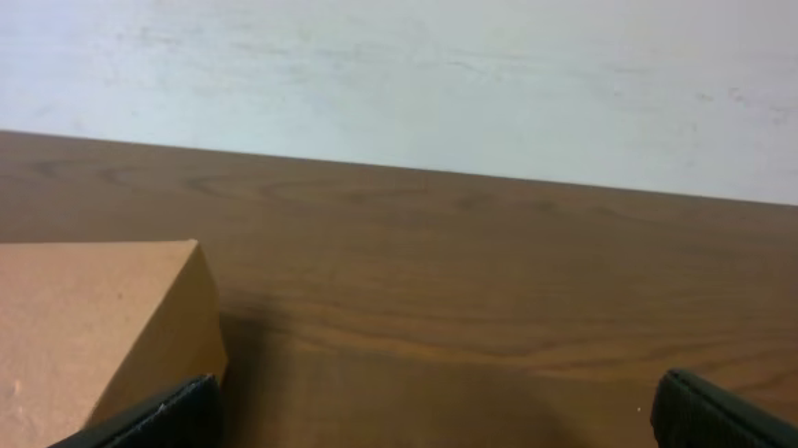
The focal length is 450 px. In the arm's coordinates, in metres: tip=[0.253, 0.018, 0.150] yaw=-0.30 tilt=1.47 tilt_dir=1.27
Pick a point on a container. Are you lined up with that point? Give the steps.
Container: pixel (93, 318)
Where the gripper would land, going straight down: below the picture
Offset right in the picture ≈ -0.148 m
Offset up in the picture ≈ 0.085 m
Picture right, in the arm's axes = (cos(yaw), sin(yaw)) = (cos(-0.30), sin(-0.30)) = (0.955, -0.296)
Picture up, in the arm's axes = (-sin(yaw), cos(yaw)) = (0.296, 0.955)
Move = offset right × picture right + offset up × picture up = -0.148 × (0.955, -0.296) + 0.085 × (0.296, 0.955) = (-0.116, 0.125) m
Goal = tip + move = (0.253, 0.018) + (-0.116, 0.125) = (0.137, 0.143) m
Length of the move = √((-0.116)² + 0.125²) = 0.171 m
Lined up (within 0.02 m)? 0.171 ≥ 0.02, so no
